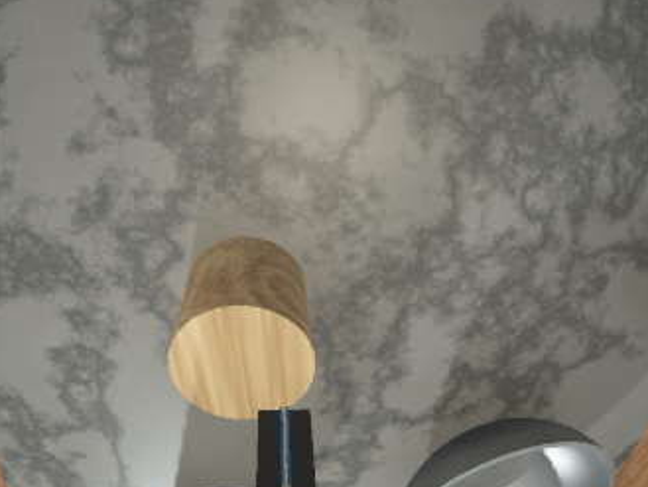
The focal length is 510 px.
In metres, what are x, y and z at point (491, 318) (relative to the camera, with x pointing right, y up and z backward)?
(0.072, -0.031, -0.209)

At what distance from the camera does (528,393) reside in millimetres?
233

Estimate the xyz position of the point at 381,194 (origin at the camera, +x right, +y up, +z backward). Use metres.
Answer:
(0.020, 0.017, -0.179)

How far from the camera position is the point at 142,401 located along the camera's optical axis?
21.1cm

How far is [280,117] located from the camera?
0.538ft

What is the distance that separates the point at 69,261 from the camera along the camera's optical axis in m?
0.18

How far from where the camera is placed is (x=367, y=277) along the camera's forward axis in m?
0.19

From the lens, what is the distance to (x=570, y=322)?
0.21 metres

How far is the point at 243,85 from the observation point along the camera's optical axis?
158mm

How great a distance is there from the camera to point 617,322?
21.9 cm
